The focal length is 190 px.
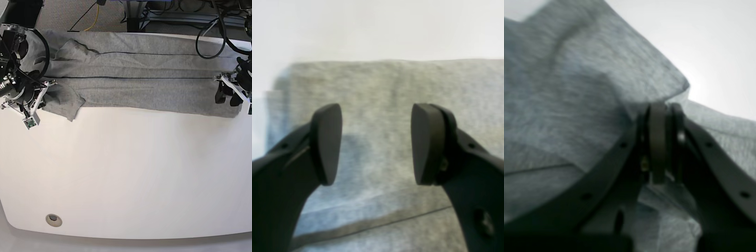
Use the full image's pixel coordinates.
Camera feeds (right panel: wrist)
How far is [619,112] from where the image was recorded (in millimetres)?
143

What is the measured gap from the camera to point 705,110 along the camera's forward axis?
159 mm

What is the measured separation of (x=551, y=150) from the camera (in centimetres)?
15.0

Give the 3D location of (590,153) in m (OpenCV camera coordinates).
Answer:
(-0.027, 0.020, 0.146)

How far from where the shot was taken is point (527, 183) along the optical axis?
0.156 m

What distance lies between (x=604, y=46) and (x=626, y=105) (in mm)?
49

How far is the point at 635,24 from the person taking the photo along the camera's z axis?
0.155 meters

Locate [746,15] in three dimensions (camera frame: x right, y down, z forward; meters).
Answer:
(0.098, -0.094, 0.147)

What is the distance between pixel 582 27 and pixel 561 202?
0.446ft

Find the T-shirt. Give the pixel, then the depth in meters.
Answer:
[547, 98], 0.147 meters

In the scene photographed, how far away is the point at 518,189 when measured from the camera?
156 millimetres

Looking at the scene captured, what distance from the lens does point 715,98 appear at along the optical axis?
0.530 ft

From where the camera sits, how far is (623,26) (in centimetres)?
15.1

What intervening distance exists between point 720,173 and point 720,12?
0.147m
